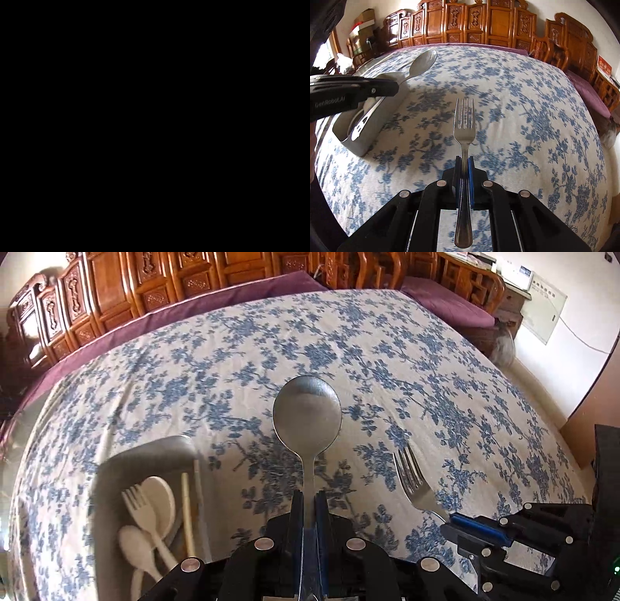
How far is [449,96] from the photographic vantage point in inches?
9.61

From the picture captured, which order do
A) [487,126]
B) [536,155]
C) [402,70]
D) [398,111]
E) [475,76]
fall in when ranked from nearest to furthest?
[536,155] → [487,126] → [398,111] → [475,76] → [402,70]

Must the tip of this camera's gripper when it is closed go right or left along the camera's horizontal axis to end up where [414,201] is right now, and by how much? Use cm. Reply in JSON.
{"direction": "left", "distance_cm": 3.5}

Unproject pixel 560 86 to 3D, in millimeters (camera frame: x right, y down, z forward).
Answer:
(333, -152, 290)

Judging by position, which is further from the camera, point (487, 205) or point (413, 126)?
point (413, 126)

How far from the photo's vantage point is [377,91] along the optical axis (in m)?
0.093

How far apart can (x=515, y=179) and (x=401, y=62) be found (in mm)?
588

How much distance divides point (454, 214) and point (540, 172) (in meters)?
0.132

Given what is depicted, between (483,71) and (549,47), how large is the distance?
49.1cm

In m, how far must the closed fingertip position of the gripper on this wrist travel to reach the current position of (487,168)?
0.041

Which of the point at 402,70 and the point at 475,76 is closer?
the point at 475,76

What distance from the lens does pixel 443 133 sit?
18.8 centimetres

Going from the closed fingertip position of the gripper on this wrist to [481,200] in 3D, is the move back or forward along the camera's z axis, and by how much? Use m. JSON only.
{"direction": "back", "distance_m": 0.062}

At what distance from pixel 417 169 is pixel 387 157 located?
0.062m

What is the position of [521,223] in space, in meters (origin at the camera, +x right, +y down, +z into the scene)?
(0.033, 0.054, 0.048)

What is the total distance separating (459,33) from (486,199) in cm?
135.2

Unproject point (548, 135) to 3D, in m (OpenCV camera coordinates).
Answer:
(0.154, 0.007, 0.181)

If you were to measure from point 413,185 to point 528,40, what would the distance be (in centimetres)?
129.7

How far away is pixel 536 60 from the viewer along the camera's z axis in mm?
424

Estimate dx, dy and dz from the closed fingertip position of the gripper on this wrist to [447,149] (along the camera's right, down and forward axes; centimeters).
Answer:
(-2.6, -0.9, 4.2)

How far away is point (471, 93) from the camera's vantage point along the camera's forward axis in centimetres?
24.8

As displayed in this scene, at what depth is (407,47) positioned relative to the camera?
1.146 meters

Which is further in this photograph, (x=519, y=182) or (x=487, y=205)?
(x=519, y=182)

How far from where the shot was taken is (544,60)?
477mm

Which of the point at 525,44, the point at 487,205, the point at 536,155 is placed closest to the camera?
the point at 487,205

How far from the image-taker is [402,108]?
23.0cm

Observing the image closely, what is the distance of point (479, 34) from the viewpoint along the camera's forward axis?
889mm
